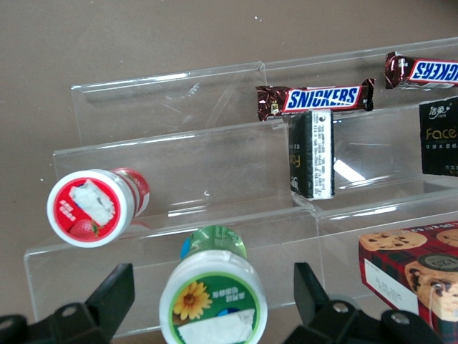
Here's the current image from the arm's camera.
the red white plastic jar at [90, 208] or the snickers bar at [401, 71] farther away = snickers bar
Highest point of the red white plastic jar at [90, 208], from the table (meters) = 0.171
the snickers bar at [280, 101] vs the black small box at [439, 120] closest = black small box
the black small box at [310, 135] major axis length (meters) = 0.072
